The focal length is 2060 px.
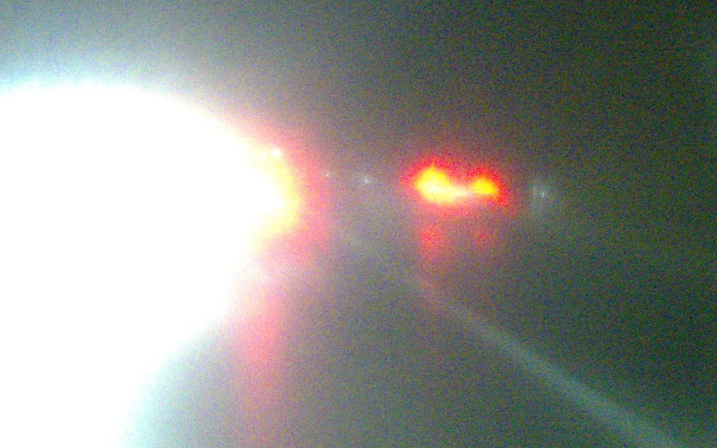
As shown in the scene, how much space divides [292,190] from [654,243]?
536cm

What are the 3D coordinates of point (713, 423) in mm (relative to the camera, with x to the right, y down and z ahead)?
(4635, 2590, 27169)

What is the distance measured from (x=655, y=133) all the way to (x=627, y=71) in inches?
35.7

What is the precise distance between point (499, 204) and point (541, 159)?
4.27 meters

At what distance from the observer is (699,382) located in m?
27.4

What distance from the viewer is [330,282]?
2518cm

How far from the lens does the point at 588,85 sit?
27590mm

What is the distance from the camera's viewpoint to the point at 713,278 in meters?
27.3

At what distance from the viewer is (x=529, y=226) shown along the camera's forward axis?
180ft

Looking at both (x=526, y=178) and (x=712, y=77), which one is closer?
(x=712, y=77)

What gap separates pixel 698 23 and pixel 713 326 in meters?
3.96

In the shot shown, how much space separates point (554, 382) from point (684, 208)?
42.8 feet

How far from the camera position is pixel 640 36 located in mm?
27318

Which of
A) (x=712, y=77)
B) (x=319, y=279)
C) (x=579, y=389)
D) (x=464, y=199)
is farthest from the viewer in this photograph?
(x=464, y=199)

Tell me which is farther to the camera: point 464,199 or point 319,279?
point 464,199

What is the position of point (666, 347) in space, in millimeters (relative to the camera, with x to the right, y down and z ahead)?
(4054, 1613, 27333)

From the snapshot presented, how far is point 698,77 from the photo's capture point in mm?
27297

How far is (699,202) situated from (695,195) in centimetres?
11

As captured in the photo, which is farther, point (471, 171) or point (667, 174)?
point (471, 171)

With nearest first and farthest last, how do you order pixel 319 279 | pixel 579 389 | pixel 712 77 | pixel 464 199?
pixel 579 389 < pixel 319 279 < pixel 712 77 < pixel 464 199

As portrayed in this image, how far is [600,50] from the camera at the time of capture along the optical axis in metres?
27.3

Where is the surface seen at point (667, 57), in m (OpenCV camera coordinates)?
(4.08, -2.19, 27.39)

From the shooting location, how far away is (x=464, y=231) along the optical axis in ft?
166
